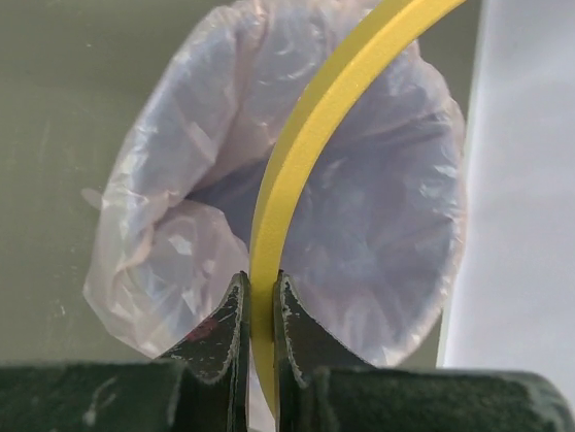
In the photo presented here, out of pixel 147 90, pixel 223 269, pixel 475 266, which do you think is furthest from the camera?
pixel 475 266

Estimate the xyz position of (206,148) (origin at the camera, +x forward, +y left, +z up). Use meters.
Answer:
(0.248, 0.050, 0.041)

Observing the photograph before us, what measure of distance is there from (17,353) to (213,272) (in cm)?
31.6

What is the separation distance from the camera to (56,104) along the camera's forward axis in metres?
0.421

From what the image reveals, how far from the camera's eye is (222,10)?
216mm

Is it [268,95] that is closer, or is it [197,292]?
[197,292]

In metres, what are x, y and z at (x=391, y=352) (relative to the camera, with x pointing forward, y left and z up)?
(0.286, -0.074, -0.097)

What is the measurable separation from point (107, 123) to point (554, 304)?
2.133 ft

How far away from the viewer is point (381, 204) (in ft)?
1.166

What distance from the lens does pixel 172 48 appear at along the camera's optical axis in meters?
0.477

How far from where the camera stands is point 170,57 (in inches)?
18.72

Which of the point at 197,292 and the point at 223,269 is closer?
the point at 197,292

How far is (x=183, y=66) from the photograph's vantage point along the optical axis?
0.210 metres

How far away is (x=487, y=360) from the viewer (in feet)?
2.171

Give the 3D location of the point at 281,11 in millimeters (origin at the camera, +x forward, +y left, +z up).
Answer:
(241, 4, 121)

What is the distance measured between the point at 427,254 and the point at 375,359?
0.312ft

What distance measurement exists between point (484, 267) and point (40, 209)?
0.663m

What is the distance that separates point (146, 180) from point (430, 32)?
2.036 ft

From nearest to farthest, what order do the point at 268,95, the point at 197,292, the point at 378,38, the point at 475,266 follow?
the point at 378,38 → the point at 197,292 → the point at 268,95 → the point at 475,266

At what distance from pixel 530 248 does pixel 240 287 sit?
0.639m

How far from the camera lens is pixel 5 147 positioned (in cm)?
40.1

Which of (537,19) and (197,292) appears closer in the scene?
(197,292)

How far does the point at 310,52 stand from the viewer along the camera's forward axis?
26.9cm
